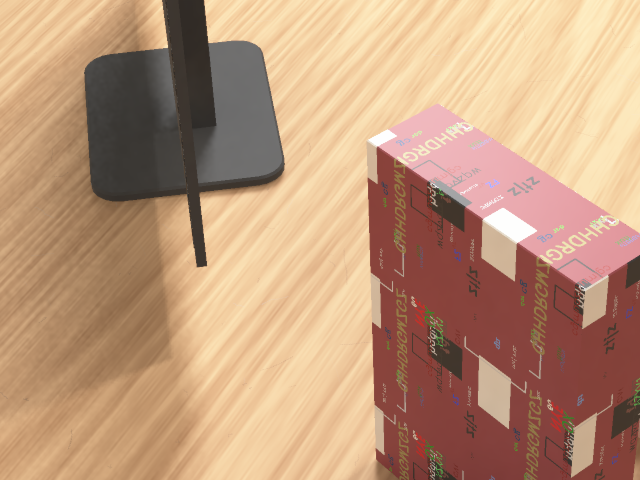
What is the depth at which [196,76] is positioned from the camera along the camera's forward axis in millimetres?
1530

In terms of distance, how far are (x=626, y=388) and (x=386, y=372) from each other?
198 millimetres

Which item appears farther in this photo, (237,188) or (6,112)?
(6,112)

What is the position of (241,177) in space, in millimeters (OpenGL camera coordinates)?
(-68, 54, -1507)

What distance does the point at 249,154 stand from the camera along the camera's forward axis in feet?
5.027

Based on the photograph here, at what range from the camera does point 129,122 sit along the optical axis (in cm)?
157.6

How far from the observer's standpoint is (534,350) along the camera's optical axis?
3.375 feet

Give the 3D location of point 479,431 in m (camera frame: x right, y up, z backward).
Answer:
(0.103, -0.123, -1.123)

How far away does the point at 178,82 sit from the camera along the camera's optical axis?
1.203 metres

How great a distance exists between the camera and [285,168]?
1.531 metres

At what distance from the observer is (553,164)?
1520 mm

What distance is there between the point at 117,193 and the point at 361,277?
0.769 ft

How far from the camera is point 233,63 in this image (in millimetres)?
1642

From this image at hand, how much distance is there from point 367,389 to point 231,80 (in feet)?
1.371

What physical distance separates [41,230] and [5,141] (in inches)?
5.42

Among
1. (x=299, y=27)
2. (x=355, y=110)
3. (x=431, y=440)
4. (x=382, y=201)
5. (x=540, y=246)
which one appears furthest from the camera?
(x=299, y=27)
